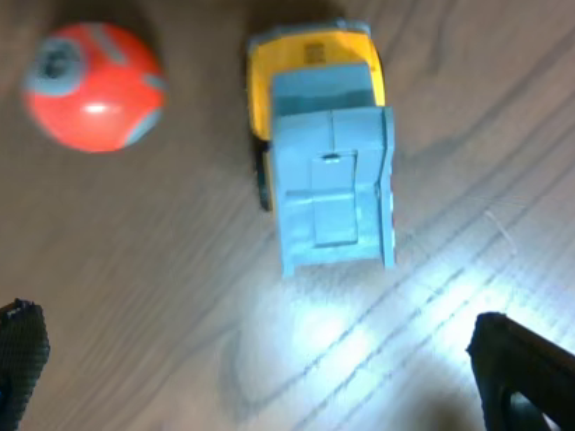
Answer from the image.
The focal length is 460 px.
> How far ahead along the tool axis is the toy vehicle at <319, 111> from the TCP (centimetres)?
~9.0 cm
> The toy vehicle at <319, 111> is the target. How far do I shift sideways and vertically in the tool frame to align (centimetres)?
right: 2.3 cm and up: 2.4 cm
